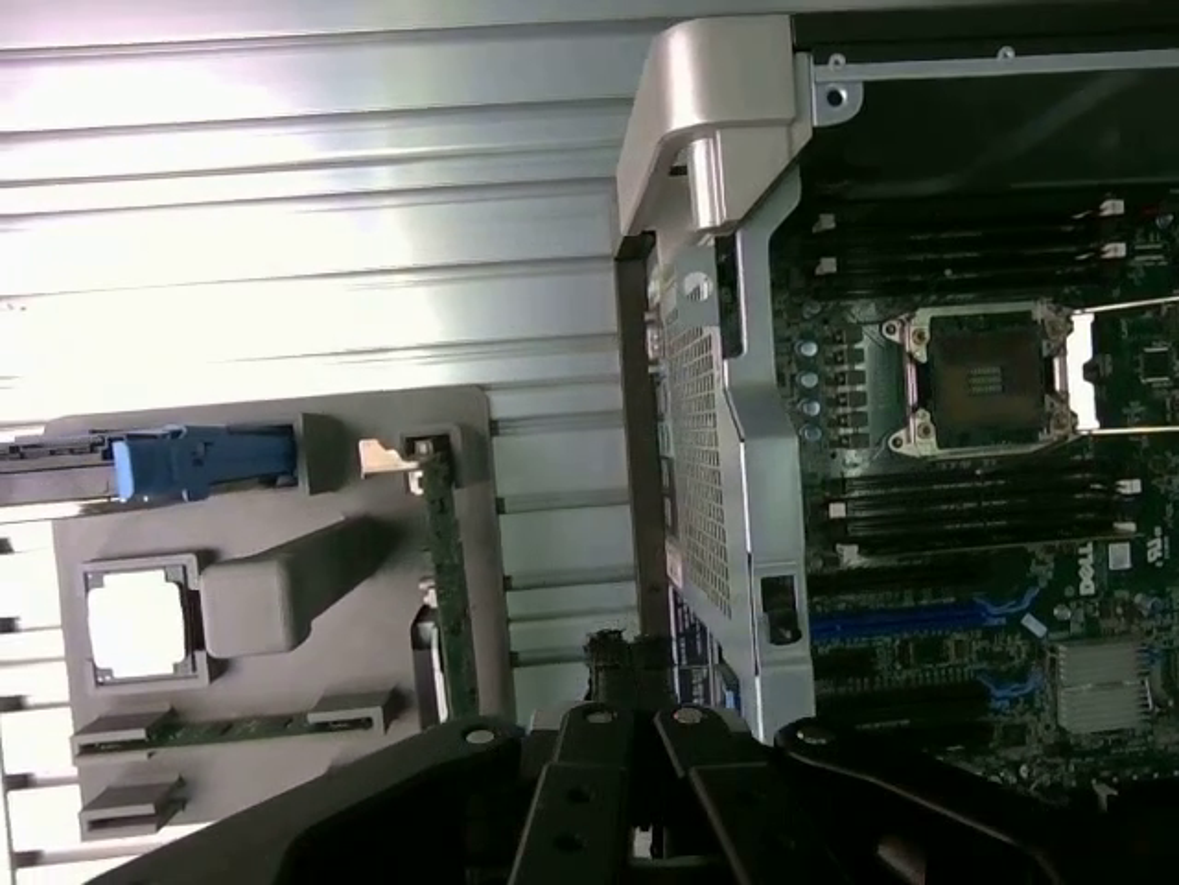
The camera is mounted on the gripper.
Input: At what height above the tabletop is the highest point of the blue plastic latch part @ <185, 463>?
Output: 166 mm.
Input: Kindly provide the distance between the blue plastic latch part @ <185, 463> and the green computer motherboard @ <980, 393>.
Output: 350 mm.
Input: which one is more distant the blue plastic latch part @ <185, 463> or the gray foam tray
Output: The gray foam tray.
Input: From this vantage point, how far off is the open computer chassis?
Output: 357 mm.
